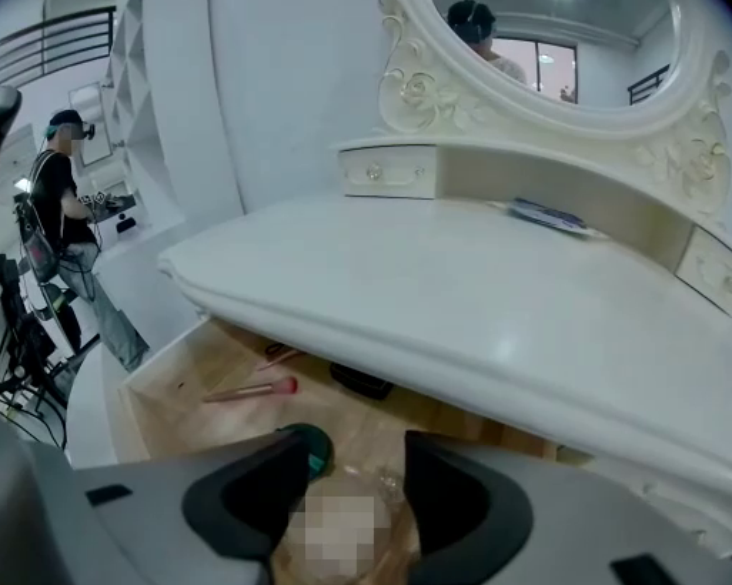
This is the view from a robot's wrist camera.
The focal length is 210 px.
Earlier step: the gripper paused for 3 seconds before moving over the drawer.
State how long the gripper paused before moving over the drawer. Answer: The gripper paused for 3 seconds.
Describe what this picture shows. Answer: A gripper reaches toward an open wooden drawer of small items beneath a white dressing table with an ornate mirror, while a person in a headset stands in the background.
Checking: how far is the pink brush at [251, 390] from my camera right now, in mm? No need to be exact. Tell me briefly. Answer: It's about 197 millimeters away.
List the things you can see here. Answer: Dressing table, mirror, open drawer, brush, green round item, black case, gripper, person
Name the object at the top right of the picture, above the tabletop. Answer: It is a mirror in an ornate cream-white frame.
